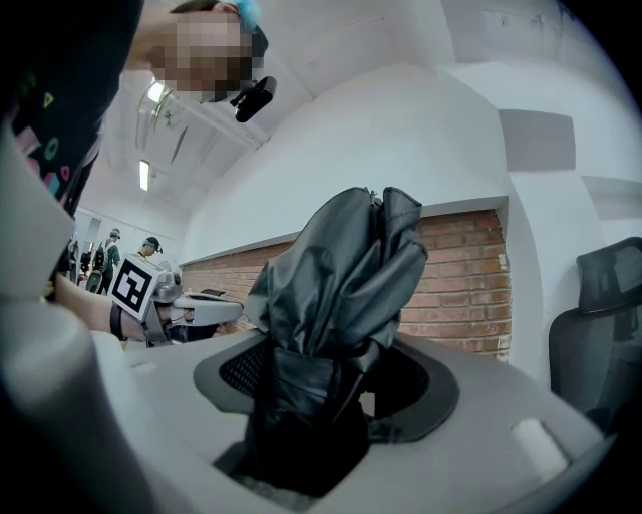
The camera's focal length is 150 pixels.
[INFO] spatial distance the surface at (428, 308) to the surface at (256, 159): 78 inches
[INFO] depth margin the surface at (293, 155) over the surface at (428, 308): 21 inches
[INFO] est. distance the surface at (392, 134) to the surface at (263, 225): 37 inches
